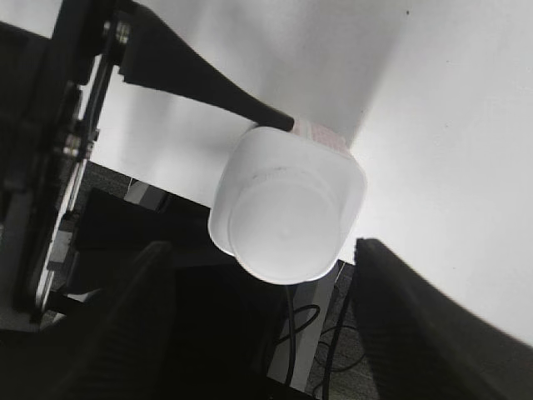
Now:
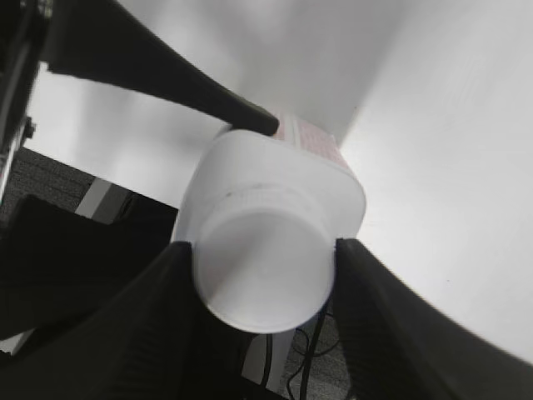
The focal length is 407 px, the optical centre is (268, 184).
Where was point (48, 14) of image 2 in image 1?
[124, 41]
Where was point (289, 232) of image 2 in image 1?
[303, 200]
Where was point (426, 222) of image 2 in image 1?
[431, 213]
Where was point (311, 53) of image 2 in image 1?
[322, 67]
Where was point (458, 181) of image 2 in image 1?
[458, 175]
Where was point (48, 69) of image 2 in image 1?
[124, 80]
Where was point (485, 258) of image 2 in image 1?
[488, 247]
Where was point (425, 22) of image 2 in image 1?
[420, 37]
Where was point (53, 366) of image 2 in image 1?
on the gripper
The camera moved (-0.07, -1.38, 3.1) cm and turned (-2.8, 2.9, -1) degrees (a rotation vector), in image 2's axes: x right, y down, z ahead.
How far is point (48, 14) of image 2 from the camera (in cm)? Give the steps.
In image 1: (124, 41)
Lens distortion: small
Without the rotation = (124, 41) rotated by (2.8, -2.9, 1) degrees = (100, 12)
Parallax in x = 100 − 48 = 52 px
Pixels from centre = 100 − 268 = -168 px
Depth = (focal length × move right − pixels from centre × move ahead) / parallax = (407 × (-0.07) − (-168) × 3.1) / 52 = (-28.49 − (-520.8)) / 52 = 492.31 / 52 = 9.5 cm
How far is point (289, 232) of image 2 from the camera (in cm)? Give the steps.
In image 1: (303, 200)
Lens distortion: small
Without the rotation = (303, 200) rotated by (2.8, -2.9, 1) degrees = (282, 181)
Parallax in y = 181 − 232 = -51 px
Pixels from centre = 181 − 184 = -3 px
Depth = (focal length × move down − pixels from centre × move ahead) / parallax = (407 × (-1.38) − (-3) × 3.1) / (-51) = (-561.66 − (-9.3)) / (-51) = -552.36 / (-51) = 10.8 cm
